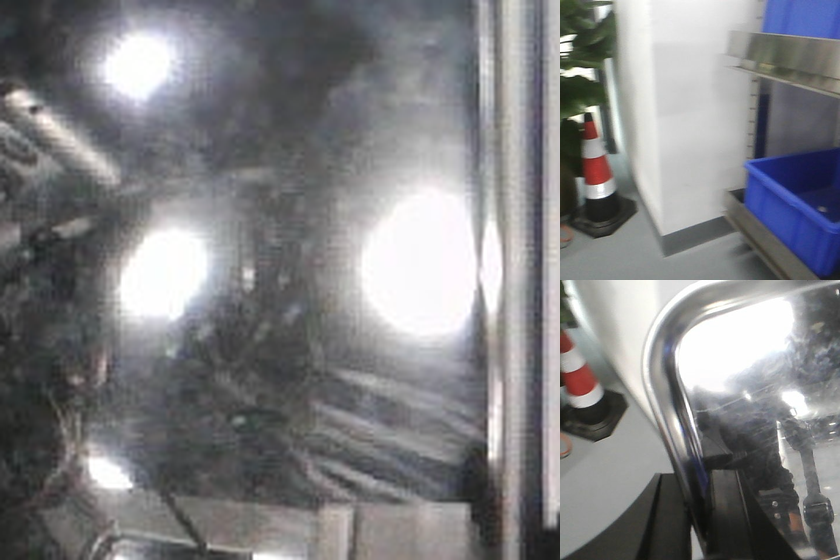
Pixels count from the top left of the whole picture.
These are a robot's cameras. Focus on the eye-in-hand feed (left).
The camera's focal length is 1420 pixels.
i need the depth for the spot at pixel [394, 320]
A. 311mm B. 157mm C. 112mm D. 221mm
B
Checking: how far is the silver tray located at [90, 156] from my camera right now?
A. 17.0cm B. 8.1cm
A
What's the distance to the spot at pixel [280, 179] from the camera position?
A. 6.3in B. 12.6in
A
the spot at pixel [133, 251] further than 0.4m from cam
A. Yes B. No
B
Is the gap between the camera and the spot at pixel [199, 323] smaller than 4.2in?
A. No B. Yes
A
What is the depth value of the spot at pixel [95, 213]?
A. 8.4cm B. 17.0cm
B
